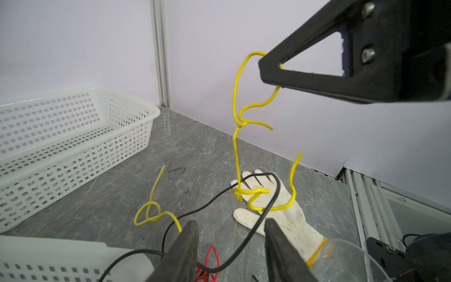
(1) Ignoring left-right and up-down, how far ahead of the fingers along the approach axis is the white work glove located at x=307, y=241?
Solution: about 11.7 cm
(2) how much do i slide the jaws over and up or down so they're lined up on the white work glove located at x=307, y=241
Solution: right by 14.7 cm, then down by 19.9 cm
